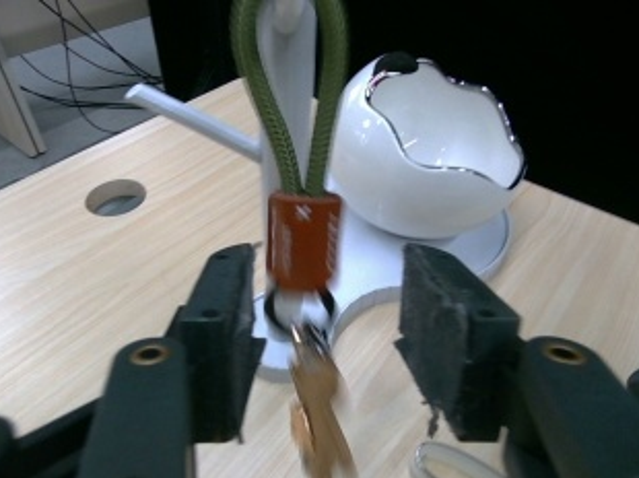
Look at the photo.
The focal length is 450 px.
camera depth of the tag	5 in.
